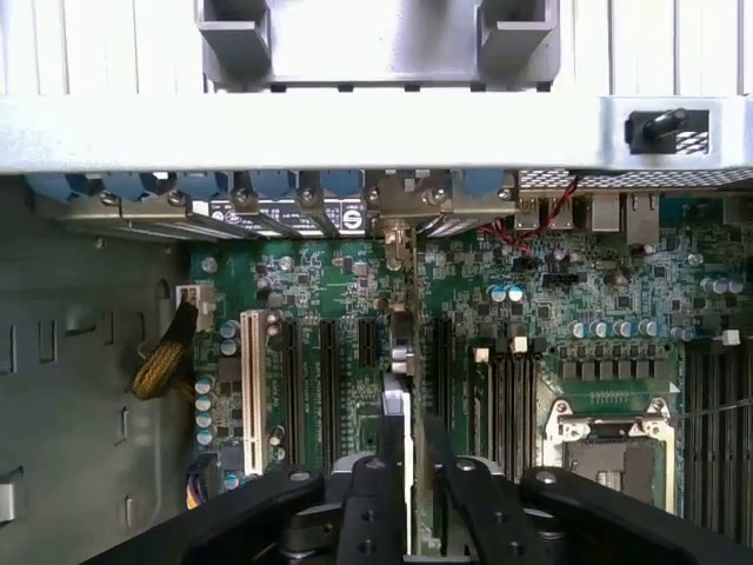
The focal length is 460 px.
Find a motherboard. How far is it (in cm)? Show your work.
Position in the image: (553, 344)
Edges: (194, 356), (687, 356)
Size in pixels = 687 - 194 = 493 px
Real size ≈ 27.6 cm
Distance from the camera = focal length · real size / size in pixels = 460 · 27.6 / 493 = 25.8 cm
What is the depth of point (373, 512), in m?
0.089
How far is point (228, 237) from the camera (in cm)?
23.0
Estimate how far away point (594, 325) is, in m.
0.253
